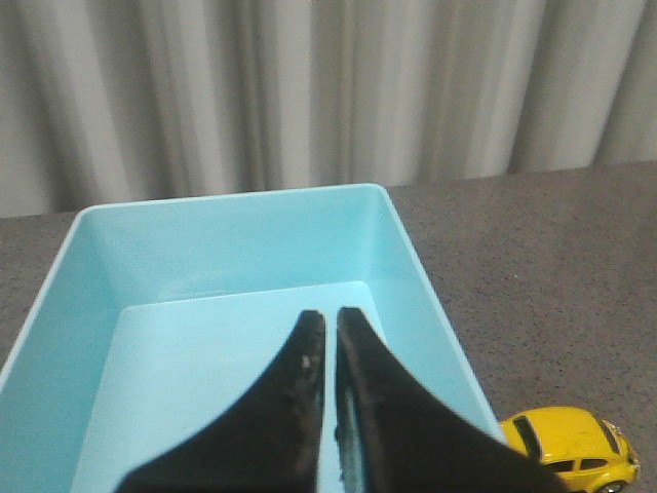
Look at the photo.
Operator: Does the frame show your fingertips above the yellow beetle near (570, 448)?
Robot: Yes.
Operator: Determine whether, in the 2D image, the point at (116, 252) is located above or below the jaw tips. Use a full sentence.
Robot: In the 2D image, the point at (116, 252) is above the jaw tips.
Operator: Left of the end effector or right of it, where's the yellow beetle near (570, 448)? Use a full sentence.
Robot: Relative to the gripper, the yellow beetle near (570, 448) is on the right.
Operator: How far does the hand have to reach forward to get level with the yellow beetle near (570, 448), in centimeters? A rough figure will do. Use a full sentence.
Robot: Moving straight along its axis, the tool tip reaches the level of the yellow beetle near (570, 448) after 14 cm.
